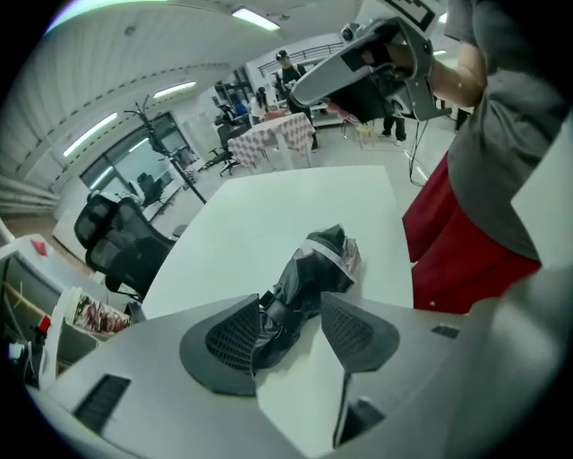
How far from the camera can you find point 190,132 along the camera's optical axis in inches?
134.29

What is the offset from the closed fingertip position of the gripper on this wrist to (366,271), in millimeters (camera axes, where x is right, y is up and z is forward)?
(106, -11, 67)

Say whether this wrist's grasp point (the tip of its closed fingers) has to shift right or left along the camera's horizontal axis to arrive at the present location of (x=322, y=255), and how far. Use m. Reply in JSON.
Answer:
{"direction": "right", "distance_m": 0.030}

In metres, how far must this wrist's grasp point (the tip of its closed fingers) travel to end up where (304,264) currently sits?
0.039

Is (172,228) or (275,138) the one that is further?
(172,228)

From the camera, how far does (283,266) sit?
22.4cm

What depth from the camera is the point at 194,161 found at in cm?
404.7

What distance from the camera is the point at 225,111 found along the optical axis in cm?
368.7

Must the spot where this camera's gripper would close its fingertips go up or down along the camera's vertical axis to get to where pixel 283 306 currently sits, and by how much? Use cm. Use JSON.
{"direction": "down", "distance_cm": 3.5}

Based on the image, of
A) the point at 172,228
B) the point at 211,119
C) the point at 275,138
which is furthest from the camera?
the point at 211,119

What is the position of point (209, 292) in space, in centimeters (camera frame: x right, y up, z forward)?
(-15.6, -12.9, 23.1)

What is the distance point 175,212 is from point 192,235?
3.247 meters

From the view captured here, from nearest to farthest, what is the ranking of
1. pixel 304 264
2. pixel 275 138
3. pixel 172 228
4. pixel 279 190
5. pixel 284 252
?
1. pixel 304 264
2. pixel 284 252
3. pixel 279 190
4. pixel 275 138
5. pixel 172 228

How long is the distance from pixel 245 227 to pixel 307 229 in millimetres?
152

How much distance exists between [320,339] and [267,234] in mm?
208

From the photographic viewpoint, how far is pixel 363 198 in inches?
10.28

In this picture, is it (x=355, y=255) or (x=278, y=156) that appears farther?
(x=278, y=156)

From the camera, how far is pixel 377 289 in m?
0.157

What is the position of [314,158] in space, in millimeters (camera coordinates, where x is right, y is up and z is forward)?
(429, 1154, 2092)

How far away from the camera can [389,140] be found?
1.919 m

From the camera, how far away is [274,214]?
31.5 cm

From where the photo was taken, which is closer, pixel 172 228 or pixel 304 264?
pixel 304 264

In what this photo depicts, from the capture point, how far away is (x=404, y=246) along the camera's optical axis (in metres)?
0.176

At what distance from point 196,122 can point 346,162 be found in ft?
16.327

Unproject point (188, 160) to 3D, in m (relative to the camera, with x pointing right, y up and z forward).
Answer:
(-3.553, 2.357, 3.861)

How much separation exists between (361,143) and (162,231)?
13.926ft

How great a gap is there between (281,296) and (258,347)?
0.201 ft
